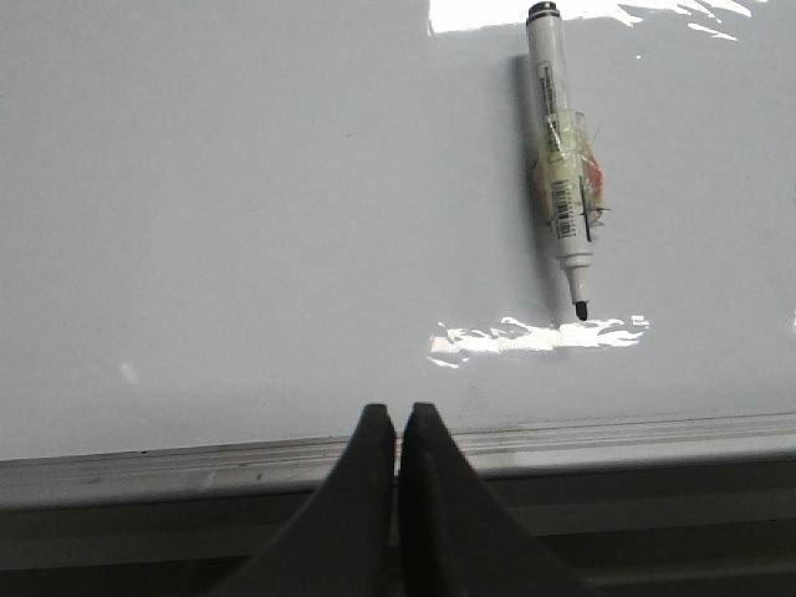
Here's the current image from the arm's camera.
finger-to-uncapped marker @ 562,154 gap (metres): 0.171
